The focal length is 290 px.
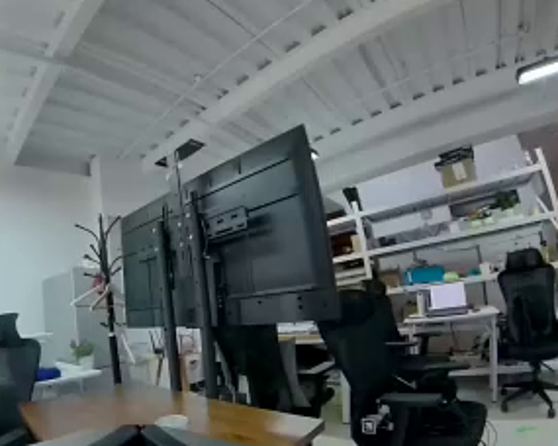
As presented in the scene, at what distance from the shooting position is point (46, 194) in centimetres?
229.3

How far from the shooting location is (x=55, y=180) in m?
2.451

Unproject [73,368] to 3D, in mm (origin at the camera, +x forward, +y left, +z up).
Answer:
(1245, 1128, -833)

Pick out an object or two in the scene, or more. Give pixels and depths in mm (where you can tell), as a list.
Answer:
- cup [167, 421]
- table [255, 427]: 656 mm
- monitor rack [235, 239]: 1098 mm

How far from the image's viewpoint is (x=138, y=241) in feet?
4.578

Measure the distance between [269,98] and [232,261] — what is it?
2.116 meters

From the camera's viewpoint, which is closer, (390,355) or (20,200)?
(390,355)

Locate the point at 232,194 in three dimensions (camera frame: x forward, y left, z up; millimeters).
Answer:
(1149, 173, 111)

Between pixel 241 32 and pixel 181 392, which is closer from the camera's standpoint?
pixel 181 392

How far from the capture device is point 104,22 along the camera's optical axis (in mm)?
1500

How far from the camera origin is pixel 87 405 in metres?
0.785

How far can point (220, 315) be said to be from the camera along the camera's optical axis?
41.12 inches

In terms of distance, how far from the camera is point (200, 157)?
335.8 cm

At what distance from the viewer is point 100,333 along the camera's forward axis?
5.669ft

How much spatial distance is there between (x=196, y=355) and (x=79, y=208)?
1.955 m

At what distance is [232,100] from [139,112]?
826mm

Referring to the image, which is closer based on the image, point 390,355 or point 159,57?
point 390,355

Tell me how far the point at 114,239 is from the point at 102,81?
146.3 centimetres
